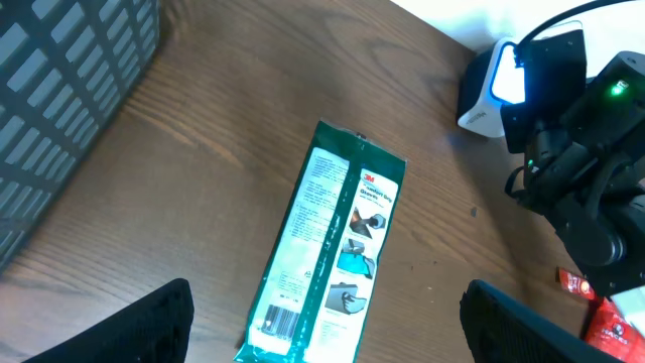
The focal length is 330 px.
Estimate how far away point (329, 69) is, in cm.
46.3
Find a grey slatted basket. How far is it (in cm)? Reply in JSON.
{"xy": [79, 43], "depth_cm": 20.8}
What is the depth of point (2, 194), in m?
0.215
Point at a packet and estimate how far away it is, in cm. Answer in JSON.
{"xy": [307, 317], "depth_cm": 37.0}
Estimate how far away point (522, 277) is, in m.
0.498
